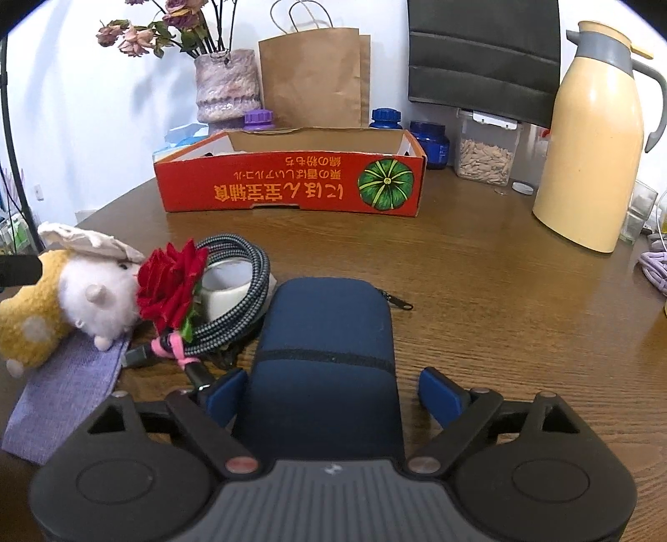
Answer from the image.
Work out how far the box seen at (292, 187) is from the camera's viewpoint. about 32.0 cm
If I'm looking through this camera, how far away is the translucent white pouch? not visible
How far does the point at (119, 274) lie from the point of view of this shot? about 16.3 cm
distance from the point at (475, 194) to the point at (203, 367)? about 42.6 cm
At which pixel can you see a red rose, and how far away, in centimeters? (172, 282), 15.0 cm
